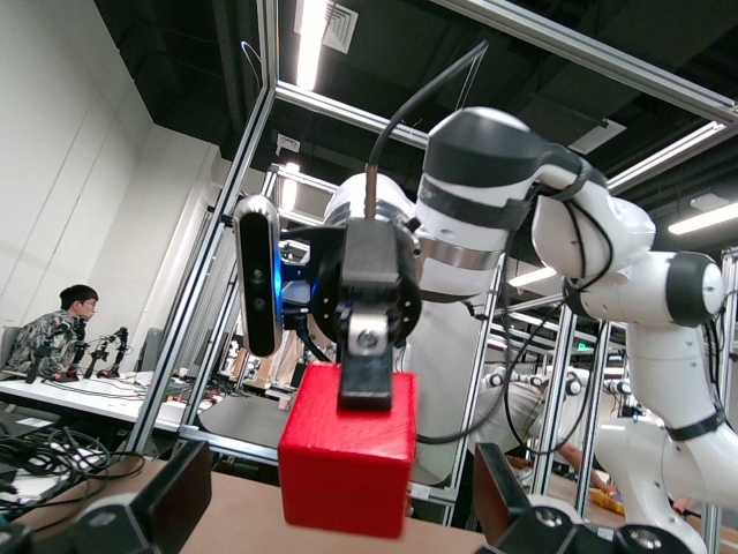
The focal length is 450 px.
Estimate the camera's range to the red block.
(A) 0.04 metres (B) 0.07 metres (C) 0.15 metres
(C) 0.15 metres
